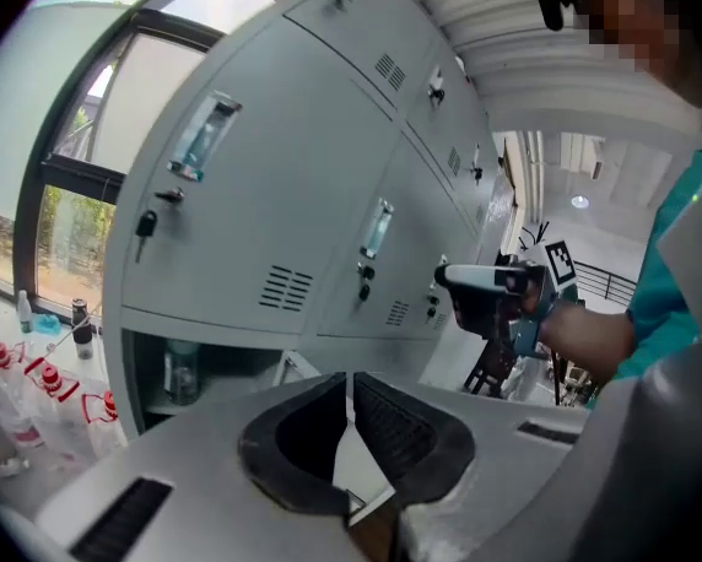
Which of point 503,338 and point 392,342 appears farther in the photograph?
point 392,342

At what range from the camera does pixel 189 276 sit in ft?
0.59

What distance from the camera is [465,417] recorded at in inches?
1.86

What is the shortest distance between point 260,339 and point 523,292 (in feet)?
1.18

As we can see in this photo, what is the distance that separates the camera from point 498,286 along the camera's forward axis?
17.8 cm

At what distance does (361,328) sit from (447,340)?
19.66 inches

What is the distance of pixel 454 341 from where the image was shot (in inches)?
26.37

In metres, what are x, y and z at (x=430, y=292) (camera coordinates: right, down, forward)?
(0.236, 0.035, 0.528)

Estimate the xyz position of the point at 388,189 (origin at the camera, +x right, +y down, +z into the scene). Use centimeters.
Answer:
(6.9, -16.9, 31.8)

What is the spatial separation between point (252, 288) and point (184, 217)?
12.1 centimetres

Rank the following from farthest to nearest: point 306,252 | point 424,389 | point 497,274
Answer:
point 306,252, point 497,274, point 424,389

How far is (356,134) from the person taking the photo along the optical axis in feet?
0.81

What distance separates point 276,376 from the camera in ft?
0.97

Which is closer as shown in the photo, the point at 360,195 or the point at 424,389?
the point at 424,389

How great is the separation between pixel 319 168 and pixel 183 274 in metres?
0.22

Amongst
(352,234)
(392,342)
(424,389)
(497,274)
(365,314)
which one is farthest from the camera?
(392,342)

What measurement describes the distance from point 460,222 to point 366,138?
425mm

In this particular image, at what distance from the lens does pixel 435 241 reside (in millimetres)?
462

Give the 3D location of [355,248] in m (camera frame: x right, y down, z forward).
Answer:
(0.007, -0.056, 0.315)

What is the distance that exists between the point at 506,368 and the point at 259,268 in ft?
5.24

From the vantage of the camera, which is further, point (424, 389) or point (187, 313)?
point (187, 313)

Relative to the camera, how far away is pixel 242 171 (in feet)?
0.60

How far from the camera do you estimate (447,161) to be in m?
0.40
